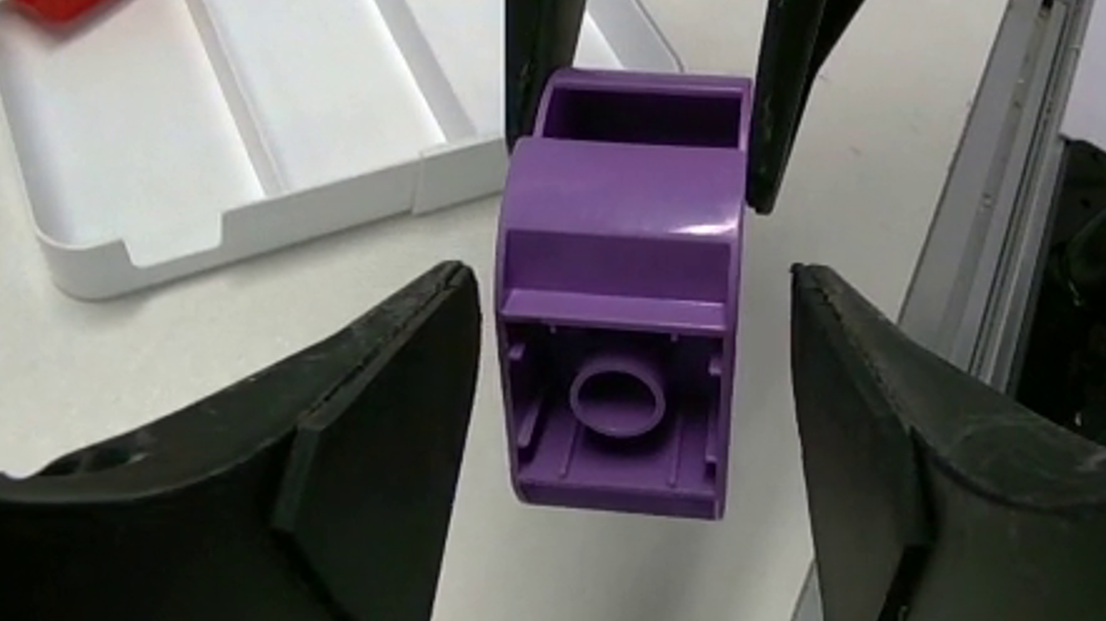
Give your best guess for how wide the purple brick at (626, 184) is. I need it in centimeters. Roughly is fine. about 3 centimeters
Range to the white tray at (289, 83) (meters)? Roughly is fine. about 0.43 meters
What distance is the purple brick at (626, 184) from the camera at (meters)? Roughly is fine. about 0.13 meters
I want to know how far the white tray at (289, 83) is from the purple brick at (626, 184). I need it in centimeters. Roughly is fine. about 34 centimeters
